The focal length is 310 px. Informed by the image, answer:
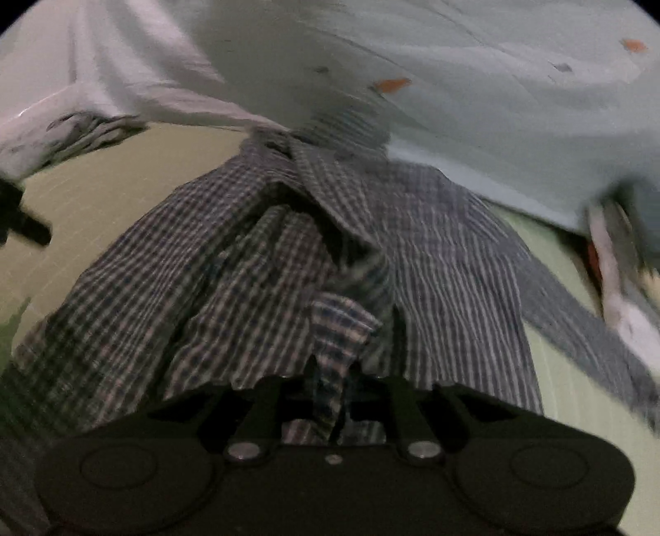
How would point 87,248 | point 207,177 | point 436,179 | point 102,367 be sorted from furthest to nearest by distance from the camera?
point 436,179 > point 207,177 > point 87,248 > point 102,367

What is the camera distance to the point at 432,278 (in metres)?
0.323

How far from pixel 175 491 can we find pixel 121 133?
649 millimetres

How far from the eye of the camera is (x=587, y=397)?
254 mm

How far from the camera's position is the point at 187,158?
1.337 ft

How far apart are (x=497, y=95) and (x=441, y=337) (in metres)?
0.389

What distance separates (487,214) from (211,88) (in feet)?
1.851

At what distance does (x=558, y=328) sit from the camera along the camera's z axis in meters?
0.304

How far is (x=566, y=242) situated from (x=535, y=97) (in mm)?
348

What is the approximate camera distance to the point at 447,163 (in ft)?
1.639

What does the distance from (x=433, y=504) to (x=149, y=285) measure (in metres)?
0.245

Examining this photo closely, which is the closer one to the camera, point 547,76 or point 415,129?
point 547,76

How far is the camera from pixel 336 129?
1.628 ft

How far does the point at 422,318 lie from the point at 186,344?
7.91 inches

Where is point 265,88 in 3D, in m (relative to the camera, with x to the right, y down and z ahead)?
(-0.139, -0.380, 0.473)

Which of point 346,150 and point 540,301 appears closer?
point 540,301

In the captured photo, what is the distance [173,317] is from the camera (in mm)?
208

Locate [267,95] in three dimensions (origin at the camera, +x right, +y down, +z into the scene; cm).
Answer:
(-13.6, -37.0, 48.5)

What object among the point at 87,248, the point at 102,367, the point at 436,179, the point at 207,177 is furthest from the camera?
the point at 436,179

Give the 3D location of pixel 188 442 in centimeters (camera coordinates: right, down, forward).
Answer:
(-3.3, 3.3, 5.4)

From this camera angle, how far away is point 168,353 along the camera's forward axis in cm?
19.4

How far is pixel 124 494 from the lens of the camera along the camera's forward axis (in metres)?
0.035

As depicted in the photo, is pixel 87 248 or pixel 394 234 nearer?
pixel 87 248
